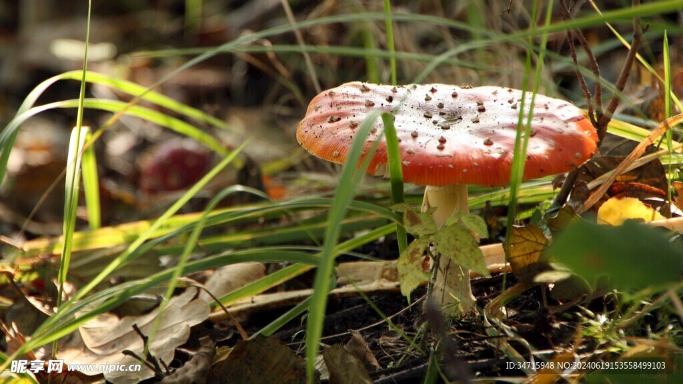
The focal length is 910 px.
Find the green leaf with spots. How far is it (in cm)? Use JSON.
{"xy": [411, 267], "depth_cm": 35.9}
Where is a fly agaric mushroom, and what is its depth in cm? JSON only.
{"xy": [450, 145], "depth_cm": 37.2}
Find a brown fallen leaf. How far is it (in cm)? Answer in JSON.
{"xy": [261, 364], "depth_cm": 37.8}
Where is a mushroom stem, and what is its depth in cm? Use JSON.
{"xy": [448, 270], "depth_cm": 41.8}
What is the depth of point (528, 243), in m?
0.393
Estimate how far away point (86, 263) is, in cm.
51.3
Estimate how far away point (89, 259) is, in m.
0.517
